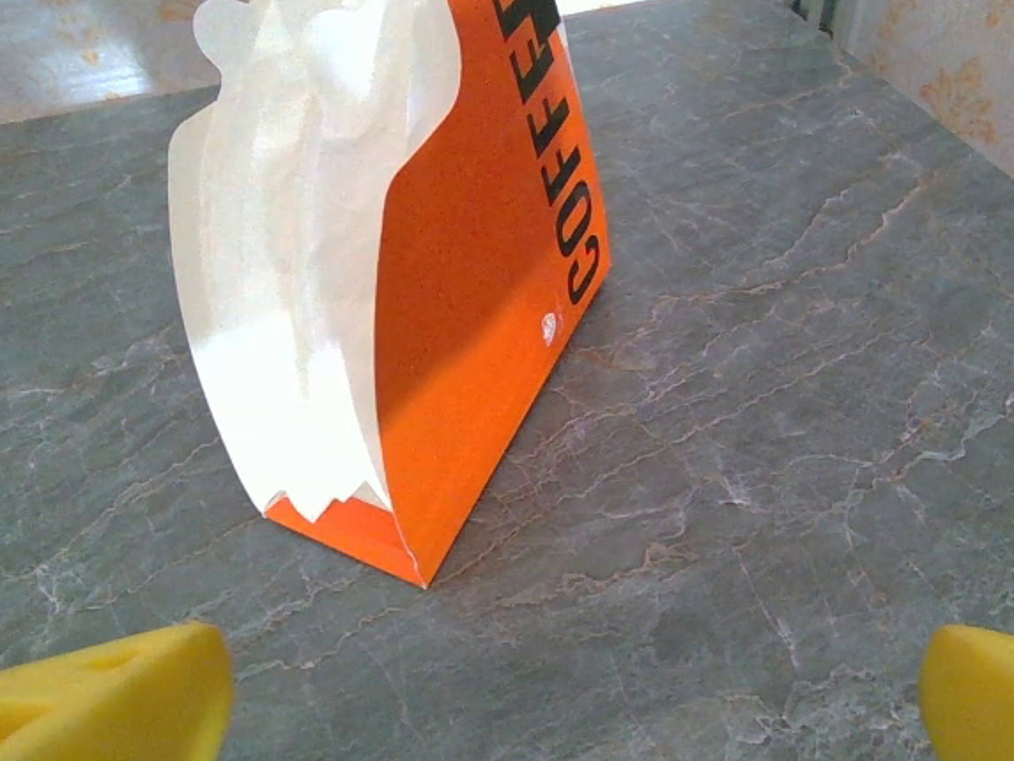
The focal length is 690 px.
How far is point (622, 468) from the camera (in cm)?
19.9
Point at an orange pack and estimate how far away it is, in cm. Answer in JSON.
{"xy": [492, 255], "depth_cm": 17.0}
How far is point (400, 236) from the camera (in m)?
0.137
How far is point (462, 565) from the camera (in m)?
0.182
